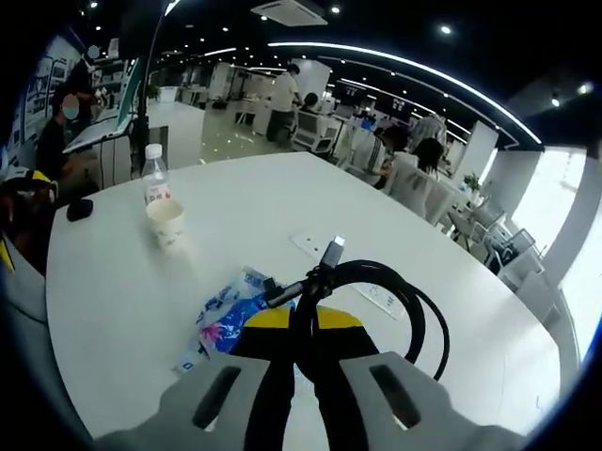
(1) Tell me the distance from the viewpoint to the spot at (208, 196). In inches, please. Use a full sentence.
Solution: Along the camera's viewing axis, the spot at (208, 196) is 18.9 inches out.
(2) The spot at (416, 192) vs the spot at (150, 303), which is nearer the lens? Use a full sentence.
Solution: Comparing how far the spot at (416, 192) and the spot at (150, 303) are from the camera, the nearer is the spot at (150, 303).
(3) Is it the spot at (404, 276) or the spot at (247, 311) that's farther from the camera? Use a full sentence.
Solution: Of the spot at (404, 276) and the spot at (247, 311), the one with the larger depth is the spot at (404, 276).
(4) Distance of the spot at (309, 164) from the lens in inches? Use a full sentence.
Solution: From the look of it, the spot at (309, 164) is 35.4 inches from the camera.
